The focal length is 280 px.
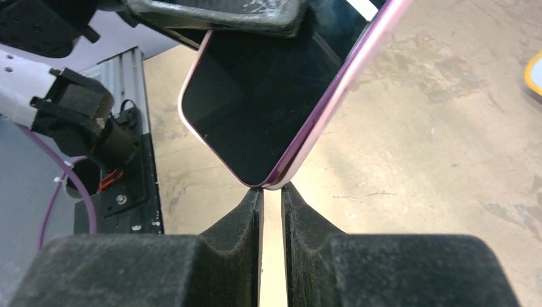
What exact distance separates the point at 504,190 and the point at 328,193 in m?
0.191

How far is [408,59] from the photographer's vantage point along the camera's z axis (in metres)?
0.424

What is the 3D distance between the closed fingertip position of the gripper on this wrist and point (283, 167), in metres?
0.035

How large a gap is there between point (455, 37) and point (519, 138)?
0.193 meters

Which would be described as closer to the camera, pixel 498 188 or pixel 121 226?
pixel 498 188

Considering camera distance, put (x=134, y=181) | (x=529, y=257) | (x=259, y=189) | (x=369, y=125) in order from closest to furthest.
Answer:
(x=259, y=189)
(x=529, y=257)
(x=369, y=125)
(x=134, y=181)

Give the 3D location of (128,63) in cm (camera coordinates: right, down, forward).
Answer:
(-31.3, -20.1, 58.5)

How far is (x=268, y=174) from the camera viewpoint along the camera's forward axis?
0.120 meters

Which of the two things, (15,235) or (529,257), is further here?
(15,235)

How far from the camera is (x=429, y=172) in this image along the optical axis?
329 mm

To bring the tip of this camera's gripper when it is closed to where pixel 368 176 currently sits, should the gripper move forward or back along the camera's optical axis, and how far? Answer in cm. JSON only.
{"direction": "forward", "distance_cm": 19.4}

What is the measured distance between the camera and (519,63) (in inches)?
14.82

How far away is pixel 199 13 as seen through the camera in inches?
4.63

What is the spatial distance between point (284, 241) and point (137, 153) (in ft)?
1.395

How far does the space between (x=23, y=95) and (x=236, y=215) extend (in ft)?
1.107

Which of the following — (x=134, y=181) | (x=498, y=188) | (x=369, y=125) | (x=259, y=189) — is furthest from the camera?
(x=134, y=181)

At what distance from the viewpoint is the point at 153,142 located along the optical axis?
45.8cm

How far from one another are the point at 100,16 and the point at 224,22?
0.585 meters

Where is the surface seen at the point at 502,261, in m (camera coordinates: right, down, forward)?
(0.221, 0.101, 0.269)

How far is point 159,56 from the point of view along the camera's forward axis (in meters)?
0.579

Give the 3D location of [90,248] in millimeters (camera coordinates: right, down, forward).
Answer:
(-23, 11, 34)

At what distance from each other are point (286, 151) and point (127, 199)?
0.361 m

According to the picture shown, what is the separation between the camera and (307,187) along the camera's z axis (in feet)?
1.162

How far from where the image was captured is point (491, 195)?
0.986 feet

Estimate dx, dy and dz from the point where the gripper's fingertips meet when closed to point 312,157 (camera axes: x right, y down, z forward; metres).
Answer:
(0.051, -0.016, 0.226)

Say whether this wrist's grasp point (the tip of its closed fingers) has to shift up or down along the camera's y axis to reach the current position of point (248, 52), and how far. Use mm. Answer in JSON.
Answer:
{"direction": "up", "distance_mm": 62}

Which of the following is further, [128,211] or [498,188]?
[128,211]
